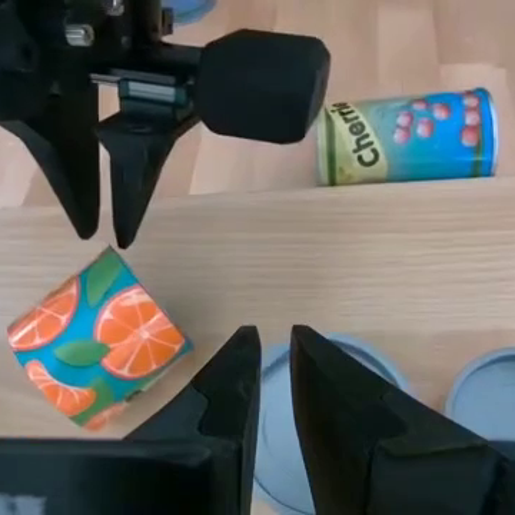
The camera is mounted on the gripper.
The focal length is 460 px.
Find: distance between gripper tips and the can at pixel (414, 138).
200 mm
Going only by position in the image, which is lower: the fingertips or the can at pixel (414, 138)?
the fingertips
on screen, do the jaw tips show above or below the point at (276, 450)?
above
